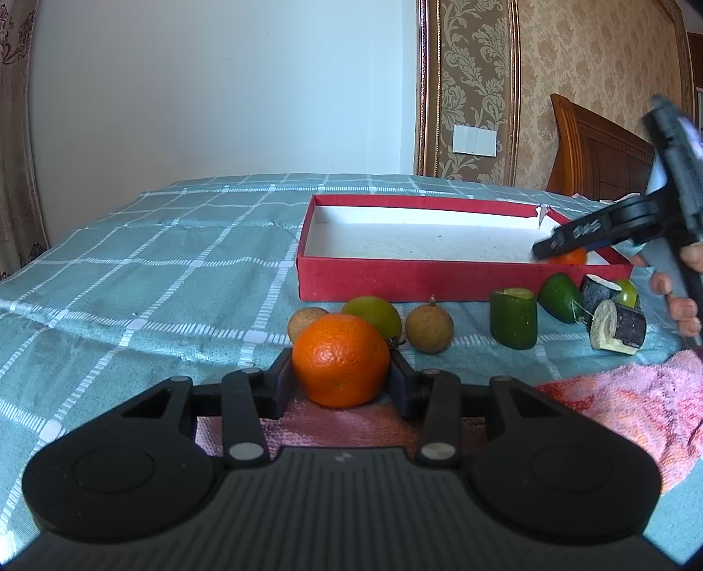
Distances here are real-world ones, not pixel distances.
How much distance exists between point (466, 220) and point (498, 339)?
23.8cm

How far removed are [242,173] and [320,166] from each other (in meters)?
0.234

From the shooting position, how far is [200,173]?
862mm

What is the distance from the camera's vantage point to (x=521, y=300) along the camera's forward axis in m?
0.174

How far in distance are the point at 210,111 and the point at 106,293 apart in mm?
763

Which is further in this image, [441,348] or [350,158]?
[350,158]

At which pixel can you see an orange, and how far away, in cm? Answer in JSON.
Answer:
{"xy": [341, 360], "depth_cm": 12.2}

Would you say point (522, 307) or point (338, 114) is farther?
point (338, 114)

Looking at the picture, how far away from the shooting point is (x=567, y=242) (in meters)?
0.228

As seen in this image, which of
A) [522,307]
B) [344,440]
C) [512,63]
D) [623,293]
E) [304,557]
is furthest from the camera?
[512,63]

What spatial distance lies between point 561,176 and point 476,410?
4.284 ft

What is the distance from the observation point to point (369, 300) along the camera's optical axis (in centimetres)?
17.5

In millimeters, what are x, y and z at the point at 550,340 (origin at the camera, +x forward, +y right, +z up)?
(188, 143, -43)

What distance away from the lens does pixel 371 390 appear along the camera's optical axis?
127 mm

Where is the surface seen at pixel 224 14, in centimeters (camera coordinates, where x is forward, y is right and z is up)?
(66.8, -33.7, 75.7)

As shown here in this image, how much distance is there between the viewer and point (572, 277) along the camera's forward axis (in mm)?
218

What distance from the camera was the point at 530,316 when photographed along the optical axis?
174mm

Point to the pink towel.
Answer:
(637, 395)

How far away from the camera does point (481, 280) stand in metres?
0.220
